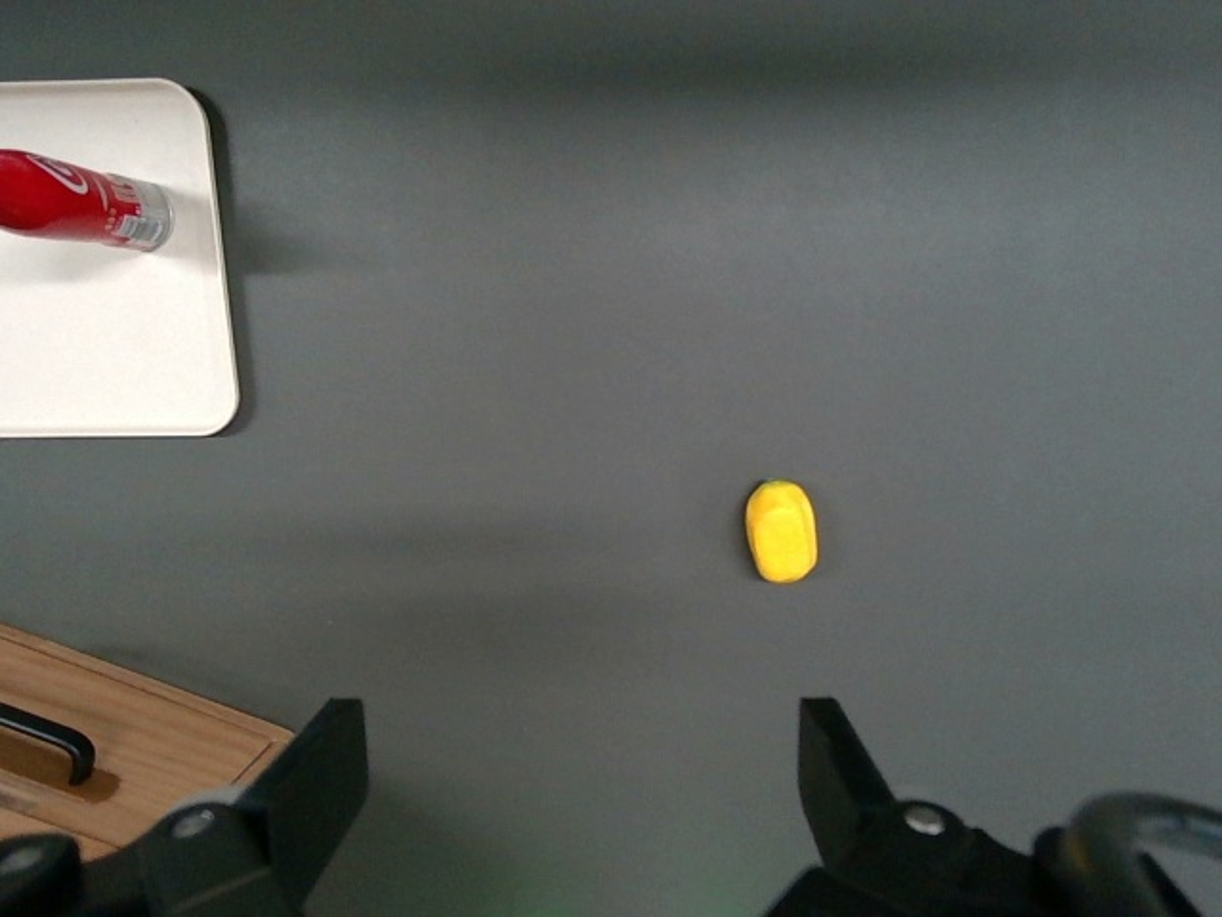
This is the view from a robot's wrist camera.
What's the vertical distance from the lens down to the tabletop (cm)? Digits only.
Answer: 57.3
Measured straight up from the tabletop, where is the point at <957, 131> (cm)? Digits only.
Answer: 0.0
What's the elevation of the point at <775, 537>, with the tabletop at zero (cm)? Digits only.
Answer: 4.4
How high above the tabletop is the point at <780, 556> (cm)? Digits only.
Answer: 4.3
